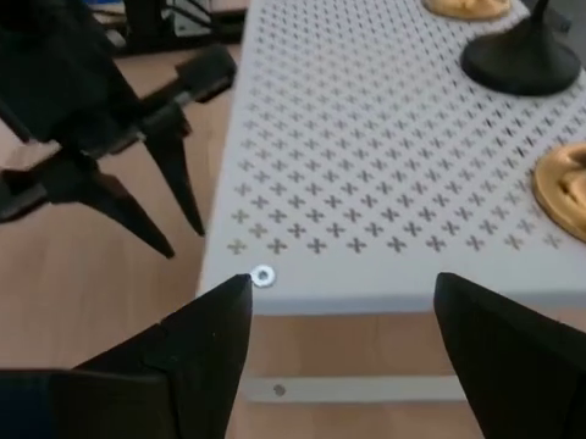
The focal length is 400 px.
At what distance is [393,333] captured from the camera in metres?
0.277

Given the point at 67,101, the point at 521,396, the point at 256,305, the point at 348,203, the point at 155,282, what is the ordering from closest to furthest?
the point at 521,396 → the point at 256,305 → the point at 348,203 → the point at 67,101 → the point at 155,282

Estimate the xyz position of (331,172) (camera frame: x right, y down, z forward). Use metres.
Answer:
(0.018, -0.022, 0.183)

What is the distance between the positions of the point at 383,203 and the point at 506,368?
103 mm

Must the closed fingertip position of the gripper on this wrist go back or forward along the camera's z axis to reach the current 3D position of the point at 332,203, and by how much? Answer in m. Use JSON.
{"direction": "forward", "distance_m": 0.062}

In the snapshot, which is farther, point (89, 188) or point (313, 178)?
point (89, 188)

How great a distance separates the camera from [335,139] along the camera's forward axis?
0.199m

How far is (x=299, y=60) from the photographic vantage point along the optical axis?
0.252m

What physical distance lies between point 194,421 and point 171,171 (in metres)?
0.201

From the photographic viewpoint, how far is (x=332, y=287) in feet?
0.473

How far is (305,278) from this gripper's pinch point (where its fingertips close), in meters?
0.039

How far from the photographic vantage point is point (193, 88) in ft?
0.772

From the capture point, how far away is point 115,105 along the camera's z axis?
9.02 inches

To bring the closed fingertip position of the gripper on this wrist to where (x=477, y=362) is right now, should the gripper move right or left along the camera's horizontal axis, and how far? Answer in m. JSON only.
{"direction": "right", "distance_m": 0.026}

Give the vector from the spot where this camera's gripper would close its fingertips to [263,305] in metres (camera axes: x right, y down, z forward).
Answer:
(-0.025, 0.012, 0.035)

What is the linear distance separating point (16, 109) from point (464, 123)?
0.230 meters

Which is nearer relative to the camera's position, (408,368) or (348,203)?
(348,203)

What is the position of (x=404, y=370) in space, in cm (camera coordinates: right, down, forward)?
(7.5, 10.1, 26.0)

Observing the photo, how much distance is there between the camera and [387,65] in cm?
24.6

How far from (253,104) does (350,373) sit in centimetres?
18.1

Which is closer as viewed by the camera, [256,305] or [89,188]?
[256,305]

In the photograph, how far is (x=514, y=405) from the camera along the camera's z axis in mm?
71

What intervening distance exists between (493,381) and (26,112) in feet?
0.767

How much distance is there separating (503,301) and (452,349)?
0.019m

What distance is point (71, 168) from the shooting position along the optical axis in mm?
229

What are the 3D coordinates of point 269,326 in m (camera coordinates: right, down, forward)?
(-0.017, 0.077, 0.284)

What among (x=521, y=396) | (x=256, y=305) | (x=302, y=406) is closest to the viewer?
(x=521, y=396)
